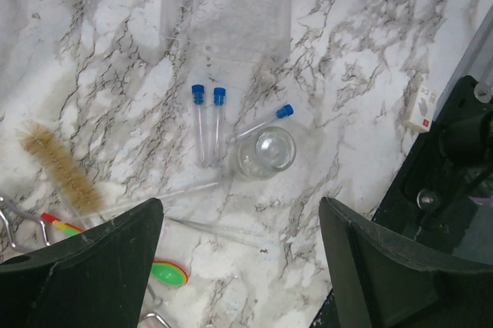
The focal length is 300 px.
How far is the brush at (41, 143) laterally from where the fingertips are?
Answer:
18.0 cm to the left
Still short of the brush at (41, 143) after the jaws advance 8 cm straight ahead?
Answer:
Yes
